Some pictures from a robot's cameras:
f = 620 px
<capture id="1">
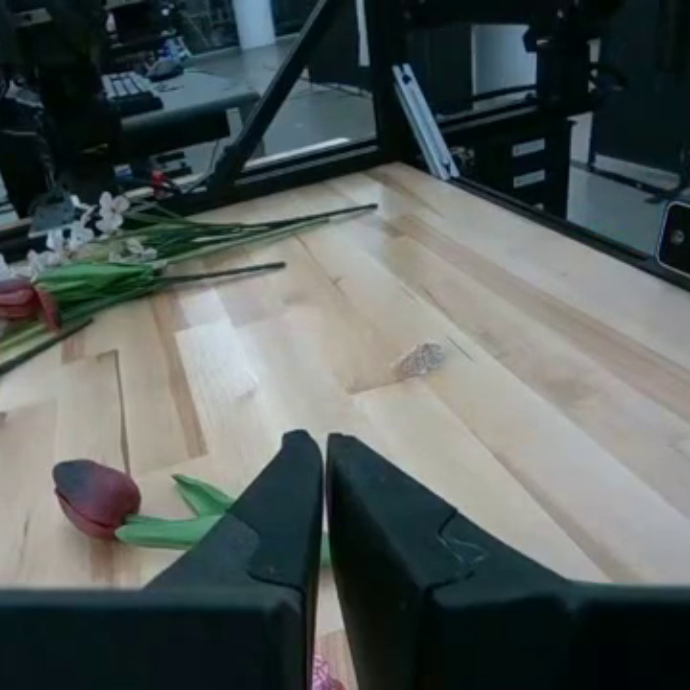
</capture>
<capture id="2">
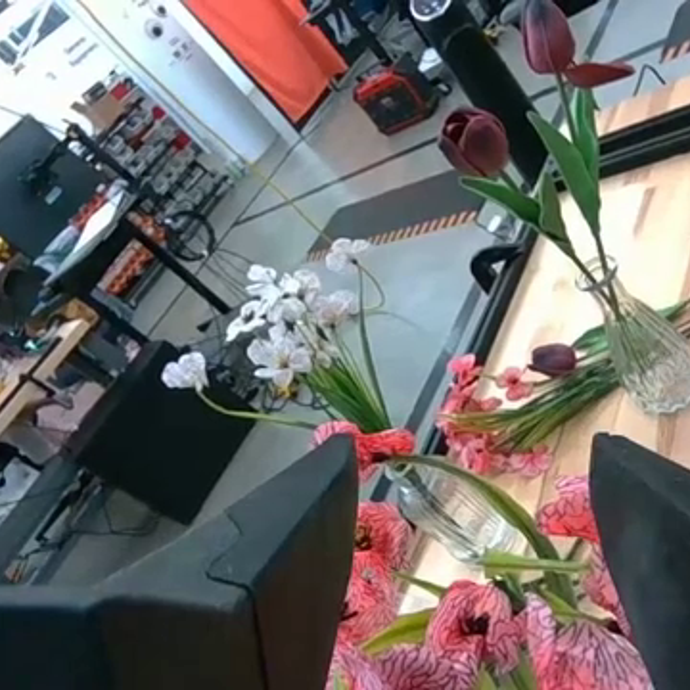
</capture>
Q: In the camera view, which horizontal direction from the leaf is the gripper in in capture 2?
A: Left
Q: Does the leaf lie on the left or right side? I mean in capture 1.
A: Left
